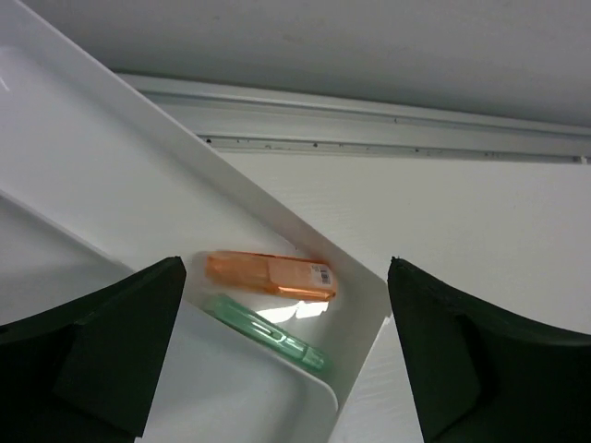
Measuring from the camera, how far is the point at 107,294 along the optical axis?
0.101 m

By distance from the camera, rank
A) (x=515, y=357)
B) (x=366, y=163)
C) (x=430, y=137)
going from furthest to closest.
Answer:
1. (x=430, y=137)
2. (x=366, y=163)
3. (x=515, y=357)

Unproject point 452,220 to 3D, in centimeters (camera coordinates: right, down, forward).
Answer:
(13.3, -0.2, 31.2)

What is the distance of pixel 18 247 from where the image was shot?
0.180m

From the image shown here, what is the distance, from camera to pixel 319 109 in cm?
29.5

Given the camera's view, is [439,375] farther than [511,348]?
Yes

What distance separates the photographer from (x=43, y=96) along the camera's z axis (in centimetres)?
19.6

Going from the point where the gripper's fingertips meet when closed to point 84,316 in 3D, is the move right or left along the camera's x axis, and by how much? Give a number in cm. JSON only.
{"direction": "left", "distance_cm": 4.5}

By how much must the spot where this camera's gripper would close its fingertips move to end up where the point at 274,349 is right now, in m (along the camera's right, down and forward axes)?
(-0.007, 0.052, 0.050)

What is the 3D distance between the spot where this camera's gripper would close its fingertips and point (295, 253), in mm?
86

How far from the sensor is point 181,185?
0.218 m

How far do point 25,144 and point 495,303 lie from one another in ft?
1.173

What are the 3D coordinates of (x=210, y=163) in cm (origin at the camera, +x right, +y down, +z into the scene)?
(-5.0, -3.3, 20.4)

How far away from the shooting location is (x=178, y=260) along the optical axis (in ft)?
0.480

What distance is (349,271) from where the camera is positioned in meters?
0.229

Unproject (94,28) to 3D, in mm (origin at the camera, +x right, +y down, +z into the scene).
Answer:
(-124, -117, 217)

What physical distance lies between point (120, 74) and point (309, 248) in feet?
0.556

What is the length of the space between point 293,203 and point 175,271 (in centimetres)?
12.3

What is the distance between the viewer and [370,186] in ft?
0.929

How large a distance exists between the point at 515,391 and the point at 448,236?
0.259 metres

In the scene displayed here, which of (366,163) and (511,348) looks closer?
(511,348)

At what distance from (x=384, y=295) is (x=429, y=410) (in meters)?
0.119

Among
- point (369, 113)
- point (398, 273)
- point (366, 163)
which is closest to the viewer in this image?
point (398, 273)

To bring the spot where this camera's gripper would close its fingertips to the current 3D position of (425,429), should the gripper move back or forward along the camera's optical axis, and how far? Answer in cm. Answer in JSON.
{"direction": "back", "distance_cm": 4.1}

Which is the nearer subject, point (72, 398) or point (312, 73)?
point (72, 398)

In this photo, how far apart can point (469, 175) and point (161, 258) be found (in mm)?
274

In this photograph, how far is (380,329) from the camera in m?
0.214
